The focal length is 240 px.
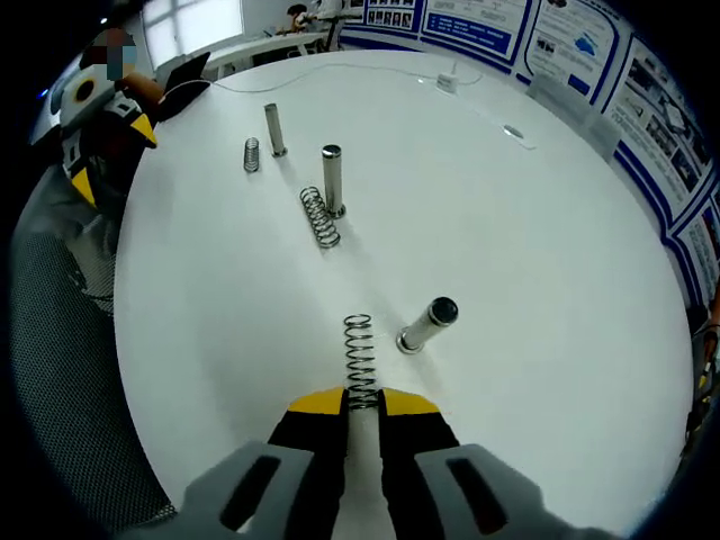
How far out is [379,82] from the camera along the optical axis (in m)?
0.342

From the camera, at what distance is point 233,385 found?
0.386 feet

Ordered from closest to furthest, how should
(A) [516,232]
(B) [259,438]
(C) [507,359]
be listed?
1. (B) [259,438]
2. (C) [507,359]
3. (A) [516,232]

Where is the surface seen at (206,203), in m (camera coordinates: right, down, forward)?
(-0.149, -0.071, 0.180)

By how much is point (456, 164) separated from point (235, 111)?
13.79 inches

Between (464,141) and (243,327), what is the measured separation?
1.028 feet

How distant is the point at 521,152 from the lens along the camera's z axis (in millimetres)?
264

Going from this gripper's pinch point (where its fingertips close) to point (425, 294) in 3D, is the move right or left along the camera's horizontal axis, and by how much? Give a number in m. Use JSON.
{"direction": "right", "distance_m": 0.036}

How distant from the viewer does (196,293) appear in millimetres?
141

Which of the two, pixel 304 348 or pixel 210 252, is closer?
pixel 304 348

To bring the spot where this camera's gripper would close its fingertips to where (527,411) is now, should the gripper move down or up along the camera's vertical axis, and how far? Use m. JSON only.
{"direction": "down", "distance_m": 0.030}

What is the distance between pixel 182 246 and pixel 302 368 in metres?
0.146

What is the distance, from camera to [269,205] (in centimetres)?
17.9

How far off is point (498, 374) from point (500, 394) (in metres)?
0.014

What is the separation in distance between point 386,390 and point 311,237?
11.4 centimetres

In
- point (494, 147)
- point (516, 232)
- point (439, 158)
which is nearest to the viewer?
point (516, 232)

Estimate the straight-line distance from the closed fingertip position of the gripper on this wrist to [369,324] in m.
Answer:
0.037

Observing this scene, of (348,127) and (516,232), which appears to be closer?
(516,232)

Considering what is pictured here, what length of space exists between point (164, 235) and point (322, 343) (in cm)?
18.3

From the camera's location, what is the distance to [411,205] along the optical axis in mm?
187

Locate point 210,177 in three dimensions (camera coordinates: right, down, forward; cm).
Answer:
(-16.3, -10.7, 19.7)

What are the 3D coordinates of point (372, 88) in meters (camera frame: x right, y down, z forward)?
(0.015, -0.335, 0.321)

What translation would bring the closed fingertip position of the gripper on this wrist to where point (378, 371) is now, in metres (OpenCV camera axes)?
(0.004, -0.008, 0.003)

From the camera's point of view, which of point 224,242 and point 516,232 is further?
point 516,232

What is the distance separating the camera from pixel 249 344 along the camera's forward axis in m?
0.130

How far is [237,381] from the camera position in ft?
0.390

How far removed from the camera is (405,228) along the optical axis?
0.573ft
